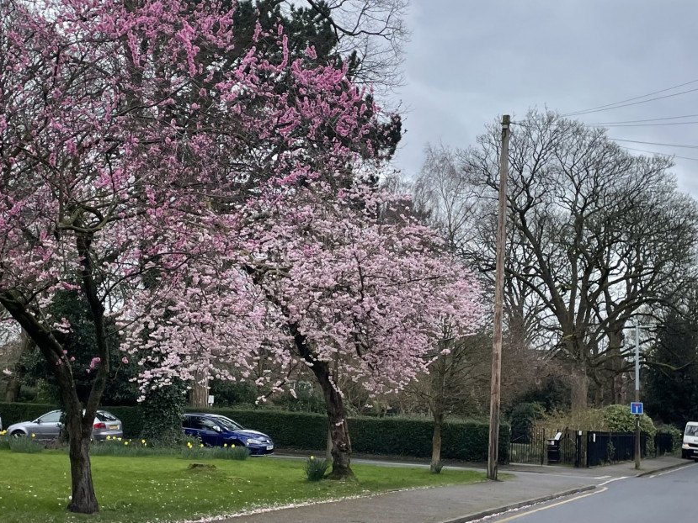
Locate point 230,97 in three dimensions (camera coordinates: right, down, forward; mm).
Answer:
(-1706, -2365, 11358)

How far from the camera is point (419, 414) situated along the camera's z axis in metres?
38.1

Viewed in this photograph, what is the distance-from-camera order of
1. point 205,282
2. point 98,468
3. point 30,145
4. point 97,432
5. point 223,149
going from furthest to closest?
1. point 97,432
2. point 98,468
3. point 205,282
4. point 223,149
5. point 30,145

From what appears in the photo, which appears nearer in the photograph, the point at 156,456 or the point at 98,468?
the point at 98,468

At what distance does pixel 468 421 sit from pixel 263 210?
820 inches

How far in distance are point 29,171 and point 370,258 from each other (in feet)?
26.1

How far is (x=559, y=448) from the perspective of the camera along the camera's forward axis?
3339 centimetres

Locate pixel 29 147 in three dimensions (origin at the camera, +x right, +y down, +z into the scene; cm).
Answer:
(-407, -146, 1001)

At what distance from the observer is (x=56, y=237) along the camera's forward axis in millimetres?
9665

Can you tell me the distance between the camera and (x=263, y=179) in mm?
12518

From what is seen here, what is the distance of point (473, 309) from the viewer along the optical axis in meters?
22.3

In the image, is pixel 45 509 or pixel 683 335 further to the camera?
pixel 683 335

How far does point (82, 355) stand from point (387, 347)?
43.8ft

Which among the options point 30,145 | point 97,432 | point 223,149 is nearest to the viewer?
point 30,145

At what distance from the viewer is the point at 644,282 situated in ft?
142

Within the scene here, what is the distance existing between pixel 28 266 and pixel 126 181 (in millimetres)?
1768

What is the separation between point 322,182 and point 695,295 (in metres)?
35.6

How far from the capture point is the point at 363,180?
1846 centimetres

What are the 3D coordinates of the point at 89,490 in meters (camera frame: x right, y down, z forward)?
(-3.77, 3.33, 11.42)

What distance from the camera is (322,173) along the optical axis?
15.5 m

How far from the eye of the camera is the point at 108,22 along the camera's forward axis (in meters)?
10.1

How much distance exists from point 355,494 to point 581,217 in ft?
94.3

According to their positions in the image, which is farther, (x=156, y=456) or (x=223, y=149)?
(x=156, y=456)
